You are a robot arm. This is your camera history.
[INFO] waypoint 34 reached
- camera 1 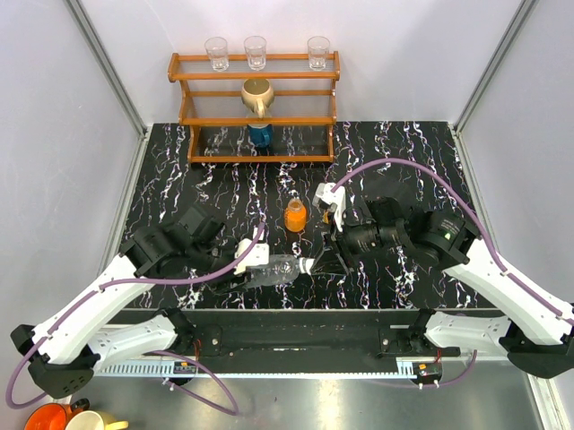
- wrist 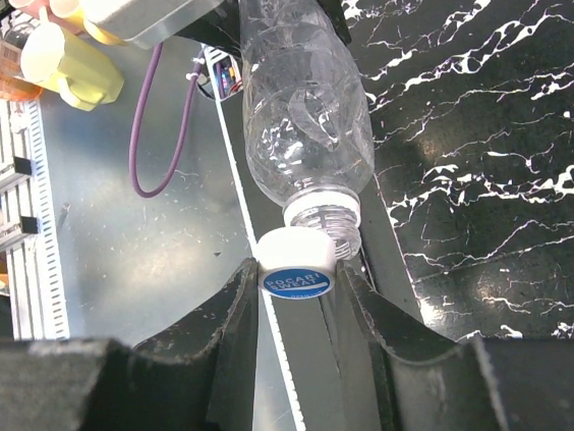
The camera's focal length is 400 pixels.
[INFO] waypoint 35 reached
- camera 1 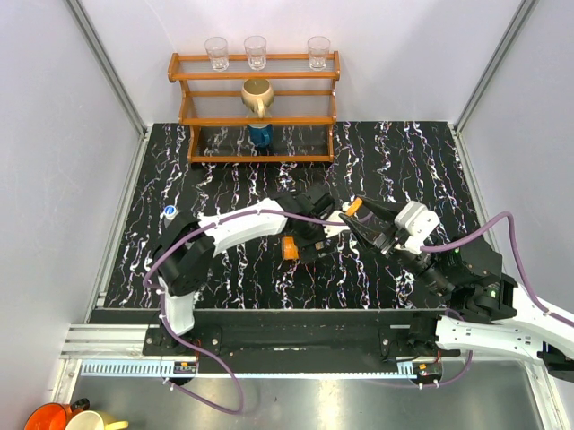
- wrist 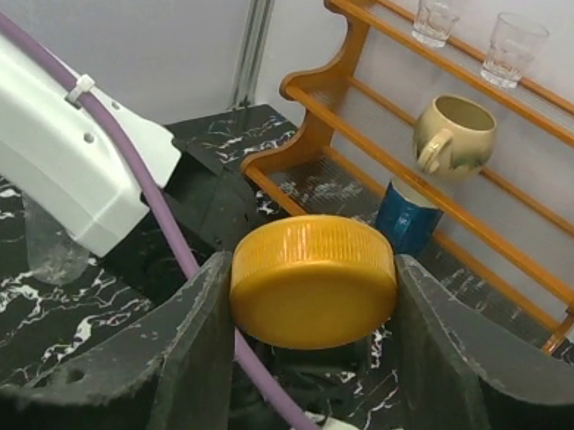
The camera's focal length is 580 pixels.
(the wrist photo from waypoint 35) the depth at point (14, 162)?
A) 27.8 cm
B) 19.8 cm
A) 27.8 cm
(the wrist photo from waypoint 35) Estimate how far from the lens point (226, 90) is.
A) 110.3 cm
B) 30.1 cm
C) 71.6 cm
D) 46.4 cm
A) 110.3 cm
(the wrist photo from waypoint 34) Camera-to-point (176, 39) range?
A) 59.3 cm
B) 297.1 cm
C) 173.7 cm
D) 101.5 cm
A) 59.3 cm
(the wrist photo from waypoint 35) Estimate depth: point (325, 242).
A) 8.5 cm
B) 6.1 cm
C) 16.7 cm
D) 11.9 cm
D) 11.9 cm
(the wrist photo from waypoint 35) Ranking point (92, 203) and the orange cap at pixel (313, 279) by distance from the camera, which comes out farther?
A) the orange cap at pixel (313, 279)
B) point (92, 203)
B) point (92, 203)
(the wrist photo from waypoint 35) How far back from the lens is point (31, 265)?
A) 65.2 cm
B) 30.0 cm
A) 65.2 cm
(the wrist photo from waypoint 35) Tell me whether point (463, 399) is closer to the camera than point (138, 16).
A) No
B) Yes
B) Yes
